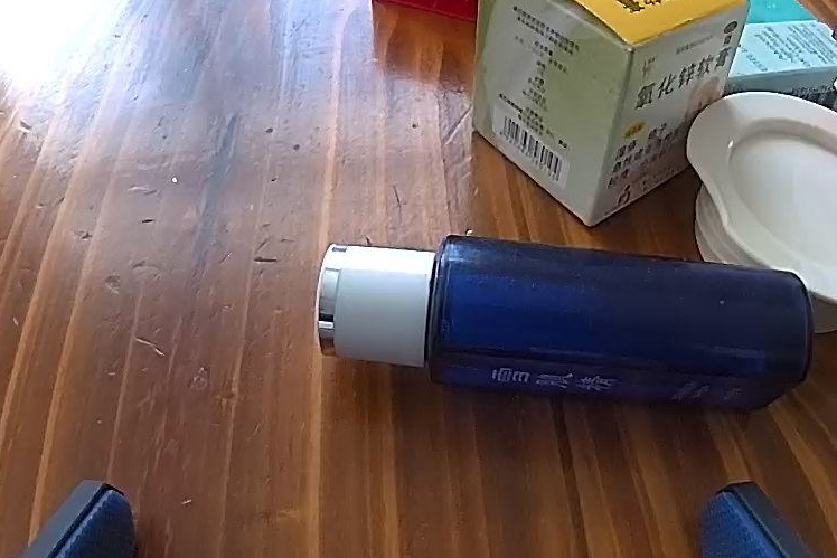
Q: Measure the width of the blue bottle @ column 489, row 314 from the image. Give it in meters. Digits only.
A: 0.025
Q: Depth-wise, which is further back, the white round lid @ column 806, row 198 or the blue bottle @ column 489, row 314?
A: white round lid
